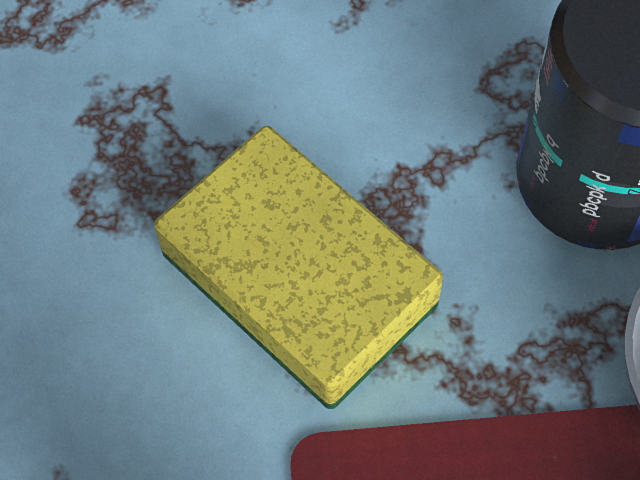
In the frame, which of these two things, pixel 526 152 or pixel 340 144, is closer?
pixel 526 152

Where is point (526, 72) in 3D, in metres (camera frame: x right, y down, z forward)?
(0.096, -0.078, 0.594)

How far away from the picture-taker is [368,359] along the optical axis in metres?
0.512

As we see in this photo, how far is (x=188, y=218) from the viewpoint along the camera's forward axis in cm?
52.9

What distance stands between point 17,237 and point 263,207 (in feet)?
0.373

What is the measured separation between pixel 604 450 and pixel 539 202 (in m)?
0.107

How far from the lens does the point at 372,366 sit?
0.527 metres

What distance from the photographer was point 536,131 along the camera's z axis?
0.516m

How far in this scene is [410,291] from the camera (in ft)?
1.686

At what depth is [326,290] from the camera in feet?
1.688

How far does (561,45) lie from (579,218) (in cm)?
8.9

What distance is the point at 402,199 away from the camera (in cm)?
56.7

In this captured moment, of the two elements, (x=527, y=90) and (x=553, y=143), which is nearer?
(x=553, y=143)

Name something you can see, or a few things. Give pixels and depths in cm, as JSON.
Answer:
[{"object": "sponge", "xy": [299, 265], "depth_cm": 51.9}]

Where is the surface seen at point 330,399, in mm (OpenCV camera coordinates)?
(4, 64, 513)

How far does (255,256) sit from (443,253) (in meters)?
0.086

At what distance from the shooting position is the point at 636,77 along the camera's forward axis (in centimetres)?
46.3

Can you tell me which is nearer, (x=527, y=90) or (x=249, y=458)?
(x=249, y=458)
